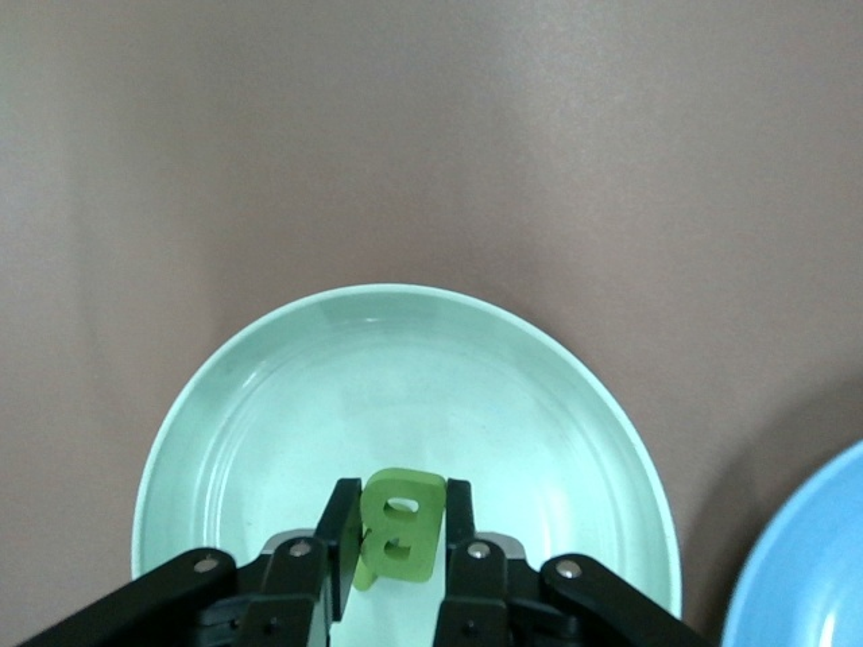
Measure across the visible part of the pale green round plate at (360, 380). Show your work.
True size ≈ 17.7 cm
Edges: (165, 422), (649, 457)
Size in the image = √((649 − 165)² + (457 − 422)²) = 485 px
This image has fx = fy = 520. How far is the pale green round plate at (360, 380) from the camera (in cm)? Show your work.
Distance = focal length × true size / size in the image = 520 × 17.7 / 485 = 19.0 cm
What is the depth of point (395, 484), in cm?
14.8
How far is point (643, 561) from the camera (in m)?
0.177
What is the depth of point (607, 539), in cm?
18.7
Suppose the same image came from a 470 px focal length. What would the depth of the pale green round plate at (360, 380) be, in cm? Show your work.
Distance = focal length × true size / size in the image = 470 × 17.7 / 485 = 17.2 cm
